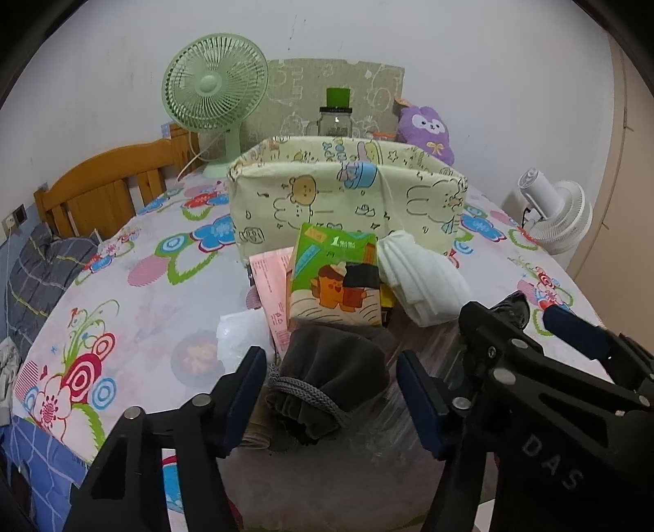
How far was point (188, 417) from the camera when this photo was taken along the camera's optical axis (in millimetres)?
63

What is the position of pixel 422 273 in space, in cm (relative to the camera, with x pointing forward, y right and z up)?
(14.6, 5.6, 0.7)

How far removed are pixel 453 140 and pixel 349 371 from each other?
74.8 centimetres

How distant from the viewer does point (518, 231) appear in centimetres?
33.2

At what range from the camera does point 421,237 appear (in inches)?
7.93

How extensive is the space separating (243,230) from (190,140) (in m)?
0.545

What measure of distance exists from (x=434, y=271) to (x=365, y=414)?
0.097 m

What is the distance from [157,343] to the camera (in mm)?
156

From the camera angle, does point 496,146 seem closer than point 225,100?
No

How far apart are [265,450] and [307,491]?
3.1 centimetres

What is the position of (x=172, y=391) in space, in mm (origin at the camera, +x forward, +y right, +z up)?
(129, -102, -68)

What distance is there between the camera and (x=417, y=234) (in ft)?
0.655

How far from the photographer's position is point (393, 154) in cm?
28.1

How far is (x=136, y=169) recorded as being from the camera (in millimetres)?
531

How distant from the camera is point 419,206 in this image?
7.21 inches

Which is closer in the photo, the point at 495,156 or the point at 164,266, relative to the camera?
the point at 164,266

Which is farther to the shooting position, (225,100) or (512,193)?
(512,193)

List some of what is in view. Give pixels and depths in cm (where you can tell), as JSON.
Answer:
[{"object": "green tissue pack", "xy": [333, 280], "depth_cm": 14.4}, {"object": "pink flat packet", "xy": [272, 286], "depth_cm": 16.4}, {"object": "glass jar", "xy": [335, 118]}, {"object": "green fan", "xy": [215, 93], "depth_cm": 31.4}, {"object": "grey drawstring pouch", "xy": [327, 377], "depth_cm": 10.5}, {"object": "open fabric storage box", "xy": [348, 192], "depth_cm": 17.6}]
